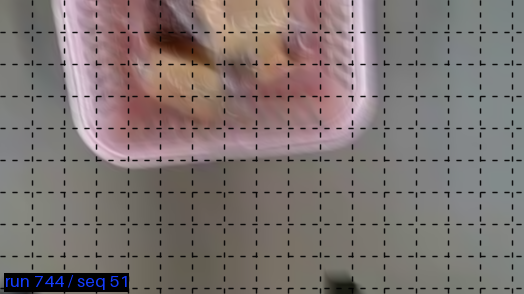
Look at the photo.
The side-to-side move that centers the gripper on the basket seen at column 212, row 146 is 0.6 cm to the right.
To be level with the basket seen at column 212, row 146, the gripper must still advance 32.2 cm.
